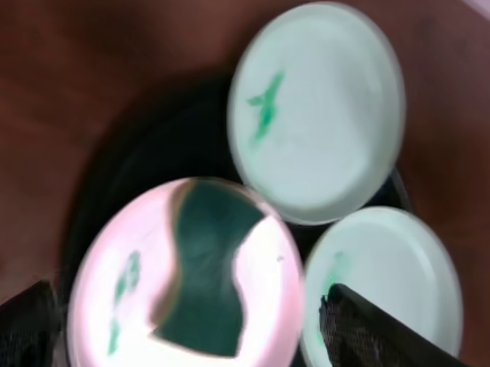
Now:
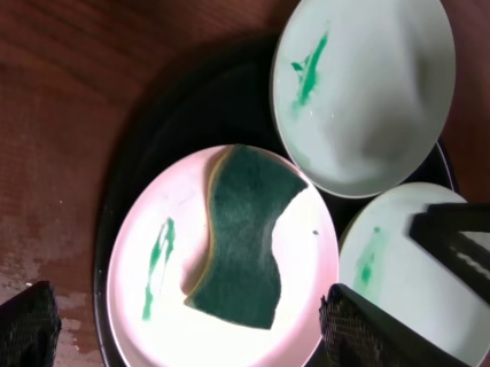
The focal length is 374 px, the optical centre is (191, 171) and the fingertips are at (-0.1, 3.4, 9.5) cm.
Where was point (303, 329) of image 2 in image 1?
[270, 355]
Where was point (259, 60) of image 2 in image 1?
[218, 96]
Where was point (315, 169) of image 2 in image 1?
[276, 197]
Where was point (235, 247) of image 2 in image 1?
[198, 277]
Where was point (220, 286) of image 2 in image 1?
[184, 317]
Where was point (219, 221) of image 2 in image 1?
[184, 252]
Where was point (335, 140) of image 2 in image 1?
[295, 170]
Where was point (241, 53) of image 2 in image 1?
[198, 92]
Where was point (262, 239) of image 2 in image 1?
[223, 269]
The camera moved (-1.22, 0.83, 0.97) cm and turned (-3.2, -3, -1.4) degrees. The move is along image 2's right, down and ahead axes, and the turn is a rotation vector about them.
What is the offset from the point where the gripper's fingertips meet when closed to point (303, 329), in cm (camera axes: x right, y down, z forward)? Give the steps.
Match in image 1: (270, 355)
Lens distortion: small
With the camera's turn undone = (270, 355) rotated by (3.2, 3, 1.4) degrees = (284, 334)
Disparity in x = 284 - 303 = -19 px
Pixels from centre = 284 - 191 = 93 px
Depth = (focal length * move right - pixels from centre * move ahead) / disparity = (374 * (-1.22) - 93 * 0.97) / (-19) = (-456.28 - 90.21) / (-19) = -546.49 / (-19) = 28.8 cm
Right of the camera = (x - centre x) * depth / focal length = (303 - 191) * 28.8 / 374 = 8.6 cm
Down from the camera = (y - centre y) * depth / focal length = (329 - 171) * 28.8 / 374 = 12.2 cm
From the fingertips = (right, down, depth) - fingertips = (8.6, 12.2, 28.8) - (-0.1, 3.4, 9.5) = (8.7, 8.8, 19.3) cm
Between the fingers? no
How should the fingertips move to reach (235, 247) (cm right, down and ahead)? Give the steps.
Match in image 1: (198, 277)
Lens distortion: small
With the camera's turn undone = (198, 277) rotated by (3.2, 3, 1.4) degrees = (215, 255)
Disparity in x = 215 - 235 = -20 px
Pixels from centre = 215 - 191 = 24 px
Depth = (focal length * move right - pixels from centre * move ahead) / disparity = (374 * (-1.22) - 24 * 0.97) / (-20) = (-456.28 - 23.28) / (-20) = -479.56 / (-20) = 24.0 cm
Right of the camera = (x - centre x) * depth / focal length = (235 - 191) * 24.0 / 374 = 2.8 cm
Down from the camera = (y - centre y) * depth / focal length = (247 - 171) * 24.0 / 374 = 4.9 cm
From the fingertips = (right, down, depth) - fingertips = (2.8, 4.9, 24.0) - (-0.1, 3.4, 9.5) = (2.9, 1.5, 14.5) cm
Between the fingers? no
